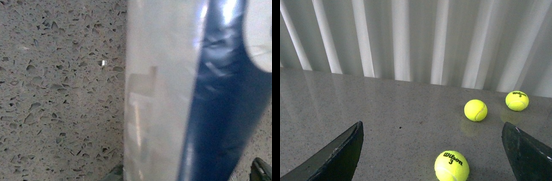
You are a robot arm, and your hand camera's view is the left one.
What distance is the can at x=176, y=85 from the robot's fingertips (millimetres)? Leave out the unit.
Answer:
44
